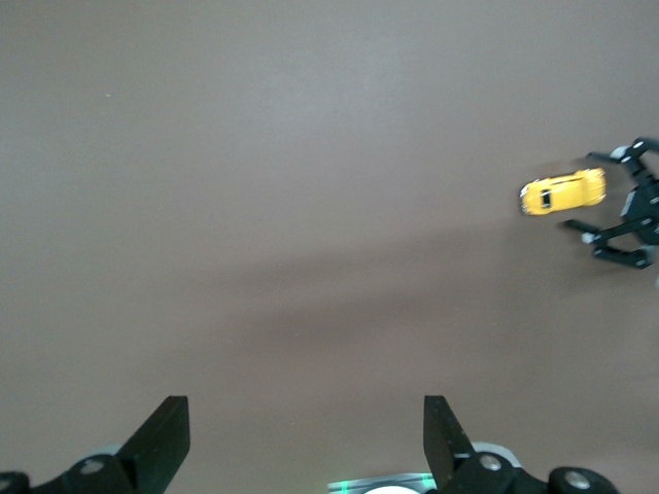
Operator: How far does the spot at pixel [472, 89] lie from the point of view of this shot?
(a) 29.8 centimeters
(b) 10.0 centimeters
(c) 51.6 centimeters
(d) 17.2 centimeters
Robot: c
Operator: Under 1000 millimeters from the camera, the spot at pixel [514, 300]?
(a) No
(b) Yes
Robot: b
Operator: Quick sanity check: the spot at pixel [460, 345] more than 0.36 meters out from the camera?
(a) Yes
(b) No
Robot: a
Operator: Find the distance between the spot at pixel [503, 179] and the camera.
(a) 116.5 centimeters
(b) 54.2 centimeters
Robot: b
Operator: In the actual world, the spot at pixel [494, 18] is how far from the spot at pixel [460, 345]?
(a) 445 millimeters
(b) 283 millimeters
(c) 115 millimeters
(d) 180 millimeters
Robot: a
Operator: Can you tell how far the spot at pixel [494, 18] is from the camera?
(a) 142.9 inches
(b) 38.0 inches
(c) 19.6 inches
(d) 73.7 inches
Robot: c
